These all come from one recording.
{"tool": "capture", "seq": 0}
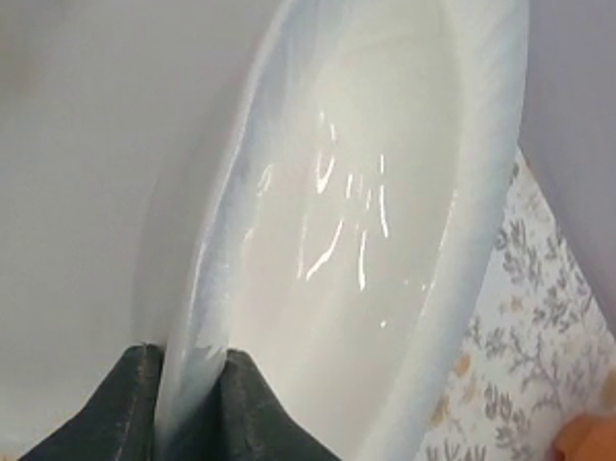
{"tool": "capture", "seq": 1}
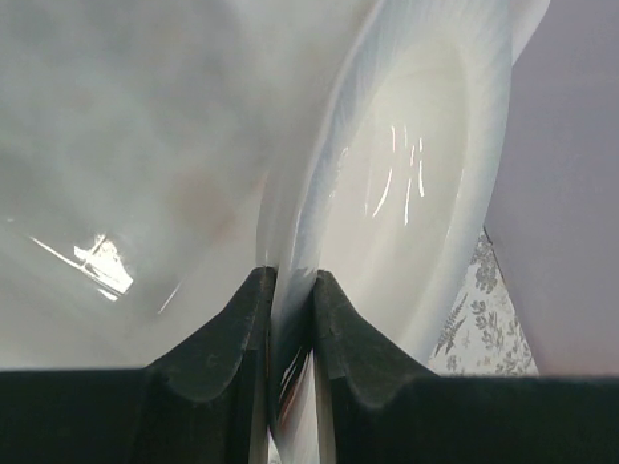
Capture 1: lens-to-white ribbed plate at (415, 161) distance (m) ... 0.217
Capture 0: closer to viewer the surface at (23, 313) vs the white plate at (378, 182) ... white plate at (378, 182)
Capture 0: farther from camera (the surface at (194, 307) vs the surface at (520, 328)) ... surface at (520, 328)
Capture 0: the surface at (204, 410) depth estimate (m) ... 0.128
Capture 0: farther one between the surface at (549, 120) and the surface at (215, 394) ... surface at (549, 120)
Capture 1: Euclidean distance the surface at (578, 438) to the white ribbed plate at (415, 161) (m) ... 0.192
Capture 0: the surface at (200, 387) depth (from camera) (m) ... 0.125
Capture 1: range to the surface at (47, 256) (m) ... 0.301
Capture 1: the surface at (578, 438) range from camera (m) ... 0.032
